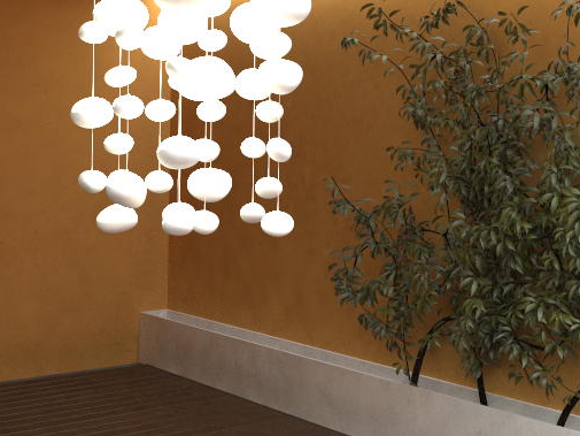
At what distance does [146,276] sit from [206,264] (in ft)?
2.01

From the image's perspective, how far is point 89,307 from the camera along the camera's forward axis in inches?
310

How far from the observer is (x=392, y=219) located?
5418 millimetres

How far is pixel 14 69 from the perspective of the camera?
7376 millimetres

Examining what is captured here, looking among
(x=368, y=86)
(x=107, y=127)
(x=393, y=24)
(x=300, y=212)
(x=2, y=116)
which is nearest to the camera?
(x=393, y=24)

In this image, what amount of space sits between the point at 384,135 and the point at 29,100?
9.22ft

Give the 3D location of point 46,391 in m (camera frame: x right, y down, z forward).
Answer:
(-1.68, 1.19, 7.16)

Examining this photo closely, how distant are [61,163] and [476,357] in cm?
362

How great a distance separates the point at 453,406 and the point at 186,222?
336 cm

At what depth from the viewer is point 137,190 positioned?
8.34ft

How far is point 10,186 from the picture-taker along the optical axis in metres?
7.43

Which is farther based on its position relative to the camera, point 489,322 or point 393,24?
point 393,24

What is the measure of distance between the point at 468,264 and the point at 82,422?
2758mm

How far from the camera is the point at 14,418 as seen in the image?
6.48 metres

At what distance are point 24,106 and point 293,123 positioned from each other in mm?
2041

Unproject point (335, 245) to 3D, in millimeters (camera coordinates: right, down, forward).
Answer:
(297, 175, 6604)

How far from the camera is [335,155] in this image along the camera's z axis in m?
6.57

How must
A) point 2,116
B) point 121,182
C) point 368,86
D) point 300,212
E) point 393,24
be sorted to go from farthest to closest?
point 2,116
point 300,212
point 368,86
point 393,24
point 121,182

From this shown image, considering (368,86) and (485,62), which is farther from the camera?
(368,86)

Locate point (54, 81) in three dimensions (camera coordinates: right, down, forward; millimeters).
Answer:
(-1756, -1020, 7568)

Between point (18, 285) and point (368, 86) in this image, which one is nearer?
point (368, 86)

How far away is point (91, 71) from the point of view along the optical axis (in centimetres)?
775

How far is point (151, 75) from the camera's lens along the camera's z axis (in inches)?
318
